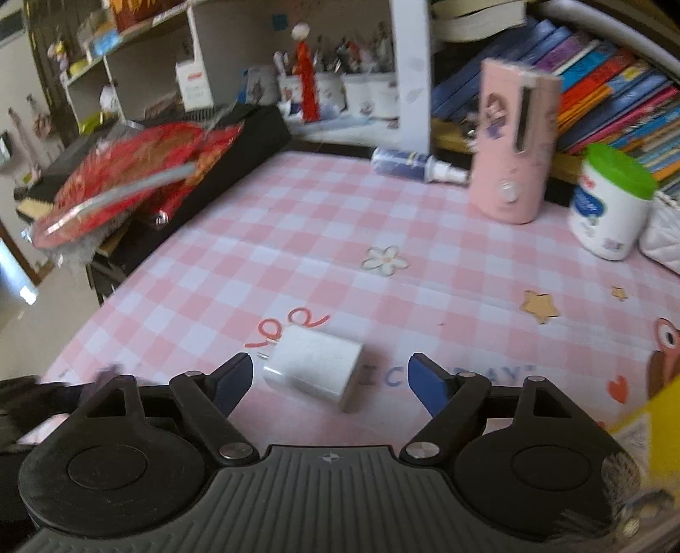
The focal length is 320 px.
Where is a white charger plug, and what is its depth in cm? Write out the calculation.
Pixel: (312, 372)
Edge pixels: (303, 393), (326, 333)
Size in the image = √((326 − 303)² + (393 − 333)²) = 64 px
True size ≈ 3.9 cm
Depth = focal length × true size ÷ size in the image = 320 × 3.9 ÷ 64 = 19.5 cm
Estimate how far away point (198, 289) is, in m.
0.277
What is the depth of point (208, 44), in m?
0.461
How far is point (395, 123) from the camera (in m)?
0.508
